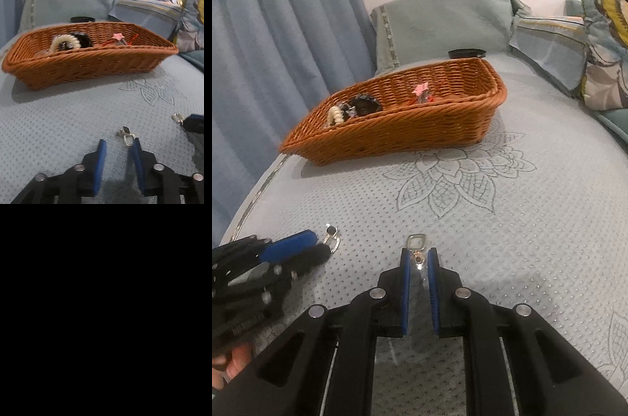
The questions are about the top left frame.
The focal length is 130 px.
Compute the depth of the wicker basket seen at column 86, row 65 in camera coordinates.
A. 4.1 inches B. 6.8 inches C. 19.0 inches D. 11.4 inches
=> B
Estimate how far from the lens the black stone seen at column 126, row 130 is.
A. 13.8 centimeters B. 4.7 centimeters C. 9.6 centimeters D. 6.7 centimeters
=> A
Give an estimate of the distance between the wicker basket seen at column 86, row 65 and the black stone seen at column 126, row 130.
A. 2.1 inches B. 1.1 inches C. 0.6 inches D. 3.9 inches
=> D
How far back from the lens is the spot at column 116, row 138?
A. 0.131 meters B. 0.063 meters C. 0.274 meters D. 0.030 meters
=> A
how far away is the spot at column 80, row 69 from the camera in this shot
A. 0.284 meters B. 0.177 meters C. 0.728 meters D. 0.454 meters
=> B
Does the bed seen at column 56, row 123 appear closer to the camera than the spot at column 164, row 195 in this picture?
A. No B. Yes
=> A
